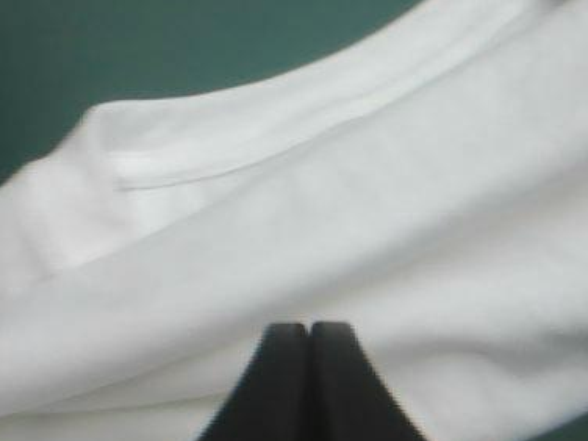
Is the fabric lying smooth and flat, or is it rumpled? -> It is rumpled, with loose folds running across it.
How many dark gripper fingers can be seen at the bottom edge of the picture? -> Two fingers.
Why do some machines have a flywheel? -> A flywheel stores rotational energy and helps keep the machine's speed steady.
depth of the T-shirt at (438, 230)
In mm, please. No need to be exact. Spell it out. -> Two hundred thirty-four millimetres
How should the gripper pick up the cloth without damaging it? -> Pinch a raised fold or an edge gently and lift slowly so the cloth doesn't snag or stretch.
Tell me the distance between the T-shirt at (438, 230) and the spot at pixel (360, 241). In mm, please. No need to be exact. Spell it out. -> Twenty-four millimetres
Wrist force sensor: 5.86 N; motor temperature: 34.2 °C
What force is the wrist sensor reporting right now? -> The wrist sensor is reporting a force of 5.86 N.
